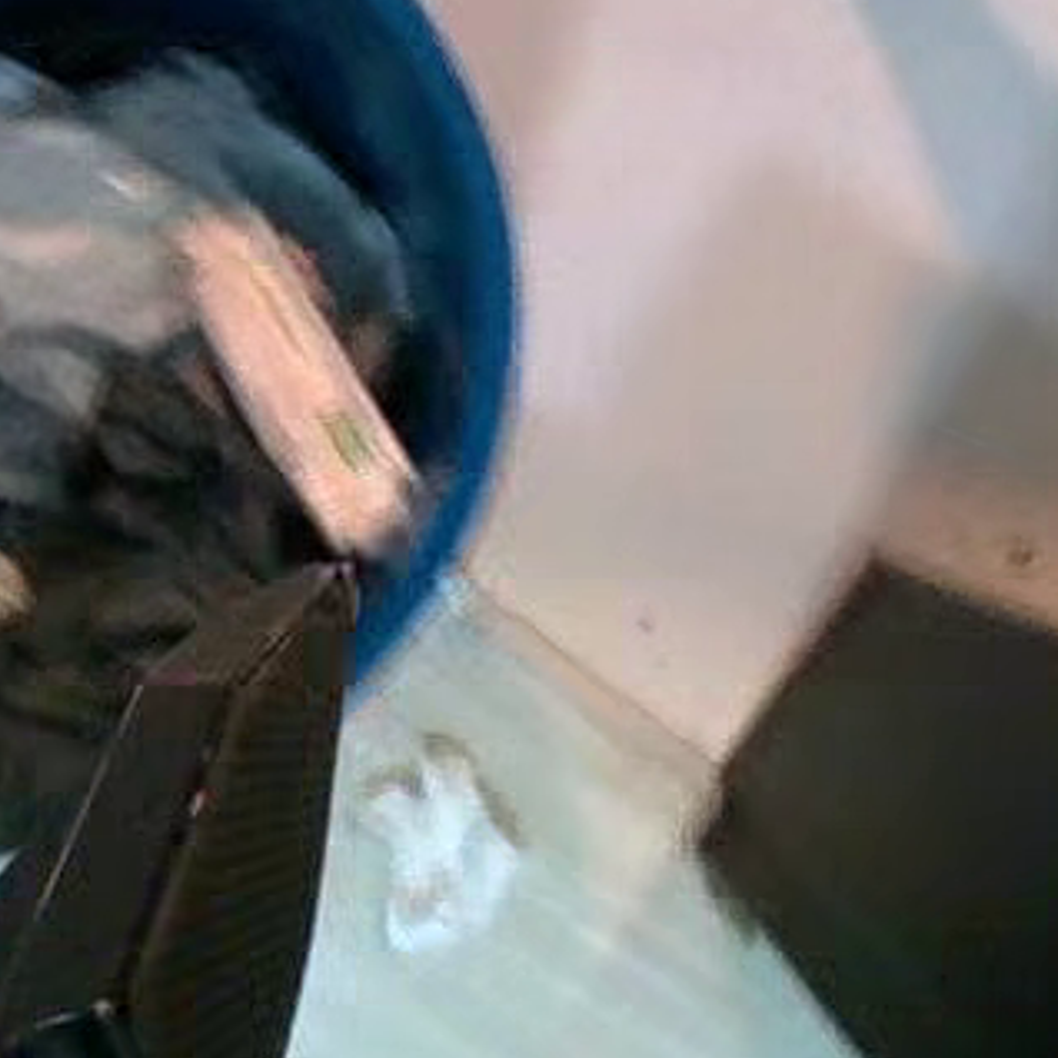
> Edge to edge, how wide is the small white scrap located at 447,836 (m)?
0.060
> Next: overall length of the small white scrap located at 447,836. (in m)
0.100
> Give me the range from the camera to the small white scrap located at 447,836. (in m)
0.645
